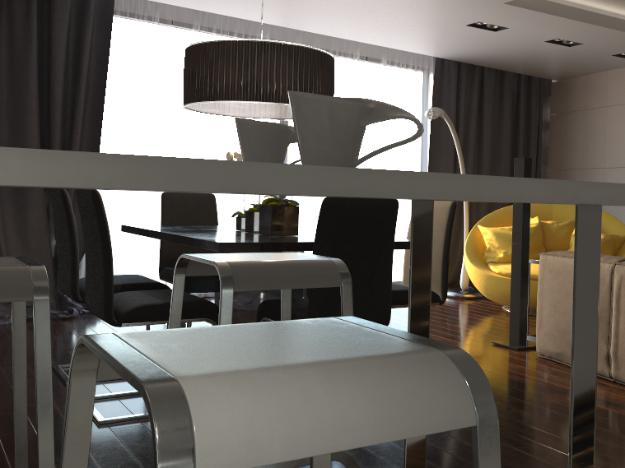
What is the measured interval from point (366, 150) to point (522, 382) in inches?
169

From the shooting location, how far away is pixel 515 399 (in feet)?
11.5

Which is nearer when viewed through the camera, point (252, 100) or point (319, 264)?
point (319, 264)

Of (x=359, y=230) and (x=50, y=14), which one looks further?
(x=50, y=14)

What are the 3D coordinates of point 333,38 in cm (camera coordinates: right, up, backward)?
(22, 204, -745)

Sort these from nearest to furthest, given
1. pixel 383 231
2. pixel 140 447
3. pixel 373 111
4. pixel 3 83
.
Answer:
pixel 373 111 < pixel 140 447 < pixel 383 231 < pixel 3 83

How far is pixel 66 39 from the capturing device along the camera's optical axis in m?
5.78

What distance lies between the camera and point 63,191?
3.67 metres

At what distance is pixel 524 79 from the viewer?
851cm

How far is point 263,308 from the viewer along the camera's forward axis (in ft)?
10.9

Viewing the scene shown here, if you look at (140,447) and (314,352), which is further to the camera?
(140,447)

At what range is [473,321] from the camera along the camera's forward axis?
19.0 feet

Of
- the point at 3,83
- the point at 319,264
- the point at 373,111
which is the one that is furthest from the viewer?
the point at 3,83

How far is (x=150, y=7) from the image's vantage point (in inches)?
249

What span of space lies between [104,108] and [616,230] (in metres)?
4.62

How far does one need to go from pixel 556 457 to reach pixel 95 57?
480 cm

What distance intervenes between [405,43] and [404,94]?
3.52 feet

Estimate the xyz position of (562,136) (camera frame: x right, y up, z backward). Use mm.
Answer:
(3062, 1196, -8596)

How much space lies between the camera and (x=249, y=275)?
67.6 inches

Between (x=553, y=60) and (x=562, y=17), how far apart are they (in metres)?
1.81

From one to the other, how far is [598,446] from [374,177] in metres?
2.31

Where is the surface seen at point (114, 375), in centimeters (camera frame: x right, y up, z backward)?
(-23, -17, -89)

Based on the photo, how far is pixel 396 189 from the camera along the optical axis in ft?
3.40
